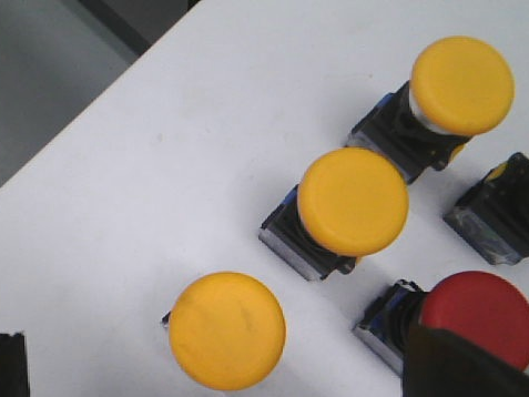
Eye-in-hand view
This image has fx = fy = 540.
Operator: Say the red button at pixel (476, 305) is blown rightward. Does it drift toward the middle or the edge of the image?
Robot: the edge
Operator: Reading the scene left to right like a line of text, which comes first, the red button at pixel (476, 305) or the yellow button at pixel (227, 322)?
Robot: the yellow button
